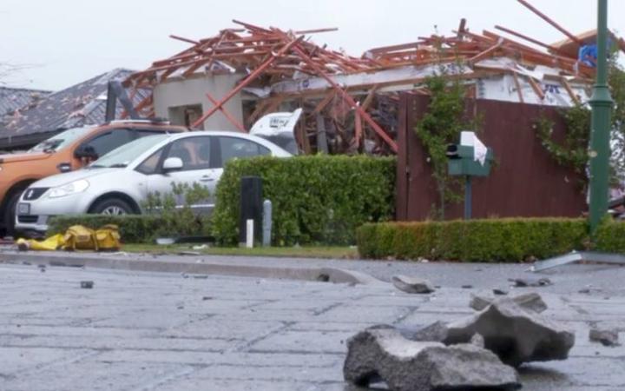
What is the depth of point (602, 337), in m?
6.535
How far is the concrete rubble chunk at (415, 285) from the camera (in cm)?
1032.8
